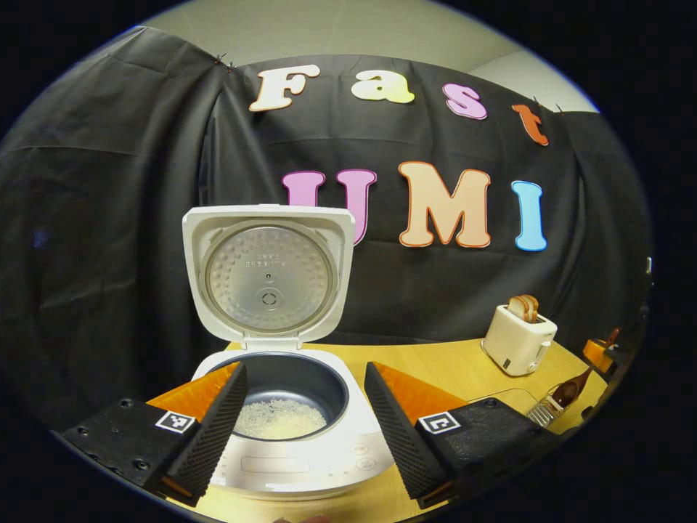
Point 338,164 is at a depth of 0.656 m.
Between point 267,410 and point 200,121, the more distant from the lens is point 200,121.
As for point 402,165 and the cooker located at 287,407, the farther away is point 402,165.
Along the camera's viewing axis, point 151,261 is 0.455 m out.
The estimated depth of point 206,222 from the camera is 0.243 m.
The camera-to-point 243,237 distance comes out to 0.269 m.
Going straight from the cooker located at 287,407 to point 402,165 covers 0.729 m.
